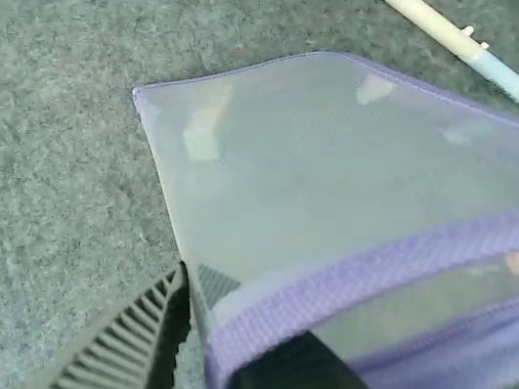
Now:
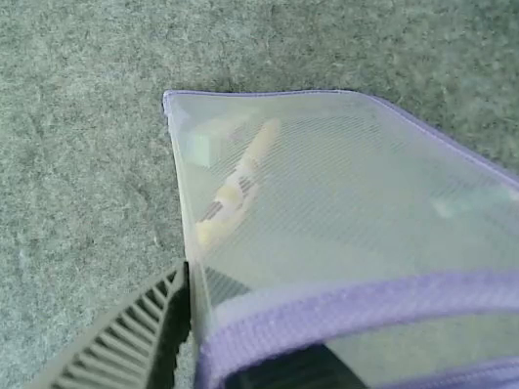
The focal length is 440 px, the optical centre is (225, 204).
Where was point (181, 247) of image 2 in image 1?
[168, 242]
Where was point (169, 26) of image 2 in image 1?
[137, 20]
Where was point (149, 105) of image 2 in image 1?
[123, 100]
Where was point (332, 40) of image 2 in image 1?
[303, 17]
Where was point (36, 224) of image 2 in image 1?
[21, 230]
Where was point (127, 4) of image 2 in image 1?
[92, 1]
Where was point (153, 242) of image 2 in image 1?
[140, 239]
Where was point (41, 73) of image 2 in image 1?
[13, 79]
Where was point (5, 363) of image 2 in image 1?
[3, 372]
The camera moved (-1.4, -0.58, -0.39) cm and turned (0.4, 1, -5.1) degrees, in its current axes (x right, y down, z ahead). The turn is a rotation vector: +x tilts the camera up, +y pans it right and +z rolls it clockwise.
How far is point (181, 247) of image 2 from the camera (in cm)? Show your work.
Match in image 1: (168, 242)
Lens distortion: small
Corrected for the turn = (168, 242) rotated by (-0.4, -1, 5.1) degrees = (157, 240)
Shift in x = 157 - 181 = -24 px
Pixels from centre = 157 - 225 = -68 px
Depth = (focal length × move right - pixels from centre × move ahead) / shift = (440 × (-1.4) - (-68) × (-0.39)) / (-24) = (-616 - 26.52) / (-24) = -642.52 / (-24) = 26.8 cm
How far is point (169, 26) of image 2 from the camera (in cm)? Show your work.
Match in image 1: (137, 20)
Lens distortion: small
Corrected for the turn = (137, 20) rotated by (-0.4, -1, 5.1) degrees = (146, 16)
Shift in x = 146 - 169 = -23 px
Pixels from centre = 146 - 225 = -79 px
Depth = (focal length × move right - pixels from centre × move ahead) / shift = (440 × (-1.4) - (-79) × (-0.39)) / (-23) = (-616 - 30.81) / (-23) = -646.81 / (-23) = 28.1 cm
